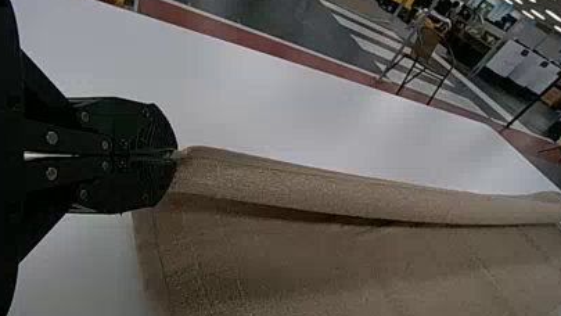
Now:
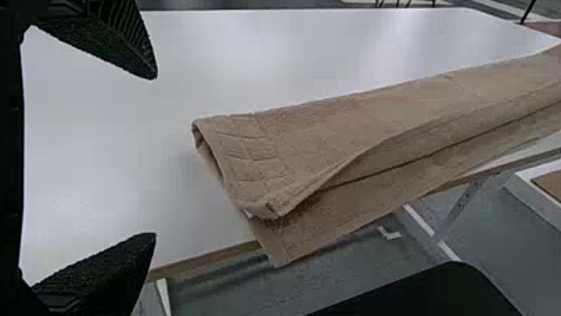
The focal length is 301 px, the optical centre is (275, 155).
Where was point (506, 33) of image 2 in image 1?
[521, 174]
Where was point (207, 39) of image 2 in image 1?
[229, 92]
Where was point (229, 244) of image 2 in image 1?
out of view
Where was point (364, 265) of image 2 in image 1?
out of view
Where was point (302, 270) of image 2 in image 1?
out of view
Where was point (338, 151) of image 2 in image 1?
out of view
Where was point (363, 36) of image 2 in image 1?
[394, 139]
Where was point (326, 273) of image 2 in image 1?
out of view
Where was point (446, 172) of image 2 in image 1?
out of view
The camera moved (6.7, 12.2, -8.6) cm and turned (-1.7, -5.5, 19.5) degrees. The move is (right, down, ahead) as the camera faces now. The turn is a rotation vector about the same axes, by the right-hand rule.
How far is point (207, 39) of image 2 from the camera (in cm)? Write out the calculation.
In image 1: (229, 92)
Lens distortion: small
With the camera's turn undone = (229, 92) rotated by (1.7, 5.5, -19.5) degrees = (238, 98)
Disparity in y = 98 - 39 = 59 px
Pixels from centre = 98 - 155 = -57 px
Depth = (focal length * move down - pixels from centre * move ahead) / disparity = (301 * 12.2 - (-57) * (-8.6)) / 59 = (3672.2 - 490.2) / 59 = 3182 / 59 = 53.9 cm
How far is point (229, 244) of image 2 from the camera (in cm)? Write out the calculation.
In image 1: out of view, so can't triangulate
Estimated depth ~ 22.6 cm
